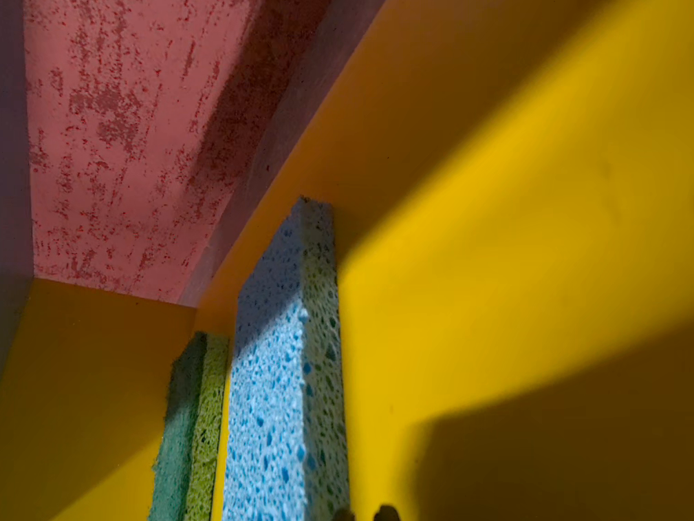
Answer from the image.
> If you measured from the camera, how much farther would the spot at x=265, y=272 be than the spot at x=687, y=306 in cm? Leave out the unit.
13.1
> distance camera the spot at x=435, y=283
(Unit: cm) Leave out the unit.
11.4
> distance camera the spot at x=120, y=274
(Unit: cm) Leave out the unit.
60.9
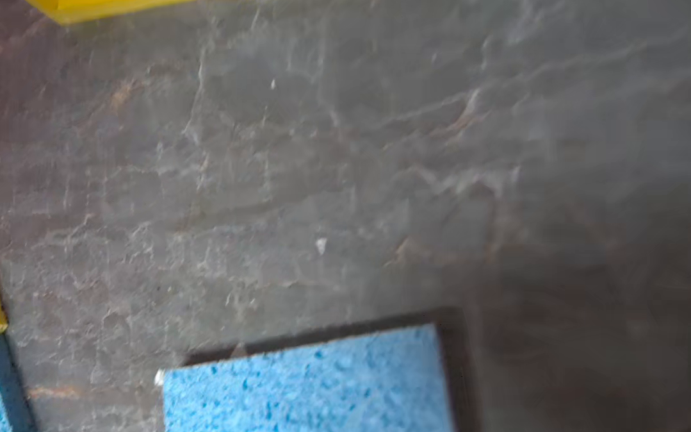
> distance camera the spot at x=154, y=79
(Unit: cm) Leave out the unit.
24.3
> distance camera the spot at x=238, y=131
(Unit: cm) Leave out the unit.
21.5
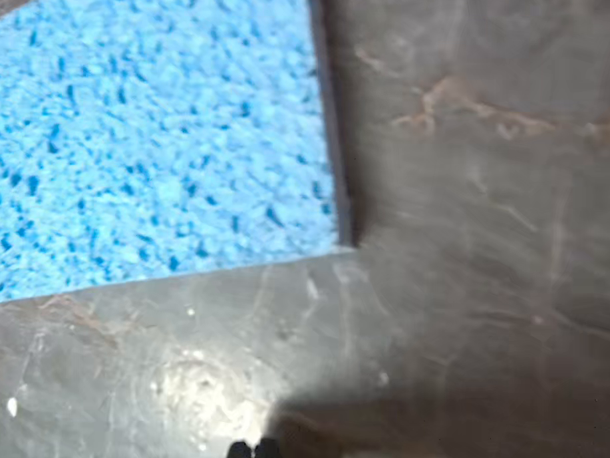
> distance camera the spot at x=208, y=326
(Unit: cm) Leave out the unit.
10.8
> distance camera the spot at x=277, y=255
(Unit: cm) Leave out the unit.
8.8
